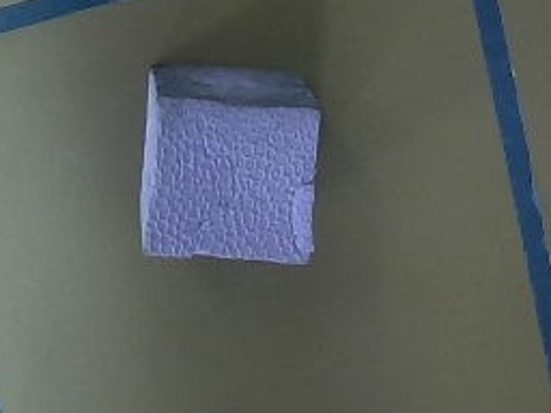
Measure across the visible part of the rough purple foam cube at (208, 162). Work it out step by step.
Physical size ≈ 5.8 cm
Edge pixels: (145, 159), (314, 168)
Size in pixels = sqrt((314 - 145)^2 + (168 - 159)^2) = 169 px
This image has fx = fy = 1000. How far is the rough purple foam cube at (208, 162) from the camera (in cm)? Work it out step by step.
Depth = focal length * physical size / size in pixels = 1000 * 5.8 / 169 = 34.3 cm
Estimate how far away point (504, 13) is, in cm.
39.2
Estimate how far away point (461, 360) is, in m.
0.420
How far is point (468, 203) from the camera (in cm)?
40.6
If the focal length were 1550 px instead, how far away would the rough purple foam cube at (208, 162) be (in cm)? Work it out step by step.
Depth = focal length * physical size / size in pixels = 1550 * 5.8 / 169 = 53.2 cm
